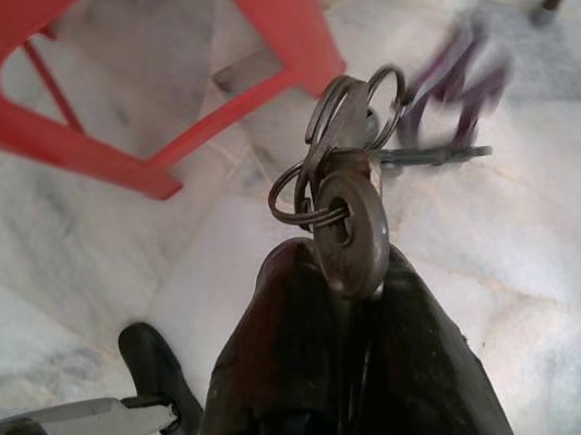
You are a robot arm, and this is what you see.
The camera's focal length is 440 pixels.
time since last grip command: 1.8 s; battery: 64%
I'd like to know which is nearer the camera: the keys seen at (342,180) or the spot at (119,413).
the keys seen at (342,180)
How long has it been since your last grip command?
It has been 1.8 seconds since my last grip command.
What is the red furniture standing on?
A pale, marble-like floor.
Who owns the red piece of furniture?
Can't tell from a photo.
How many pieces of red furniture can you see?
There is one piece of red furniture in view.
